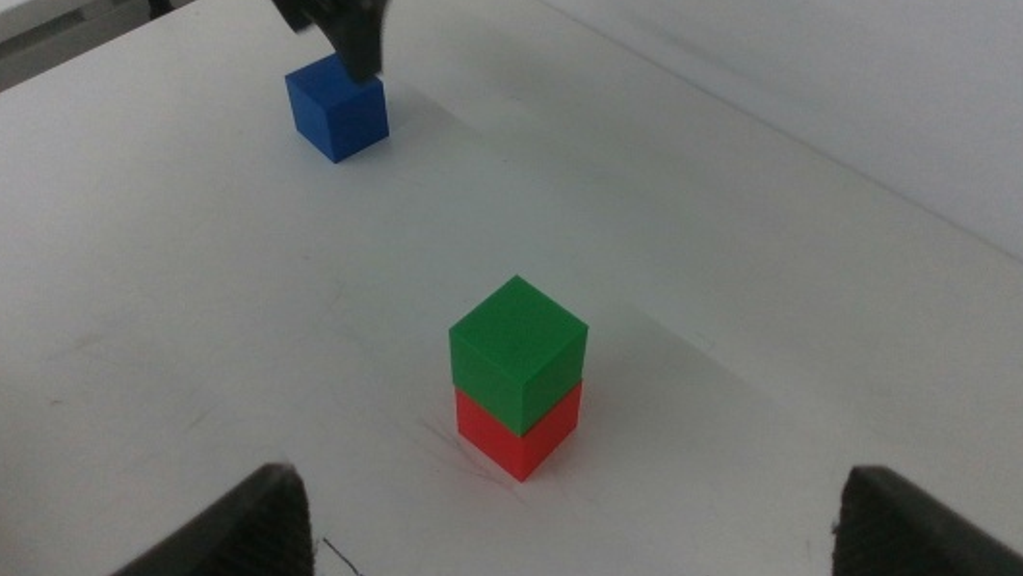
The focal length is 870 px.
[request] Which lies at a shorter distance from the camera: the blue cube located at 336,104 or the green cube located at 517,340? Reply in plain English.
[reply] I'd say the green cube.
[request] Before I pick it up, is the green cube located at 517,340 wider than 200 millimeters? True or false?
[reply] False
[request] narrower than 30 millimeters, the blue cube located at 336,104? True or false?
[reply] False
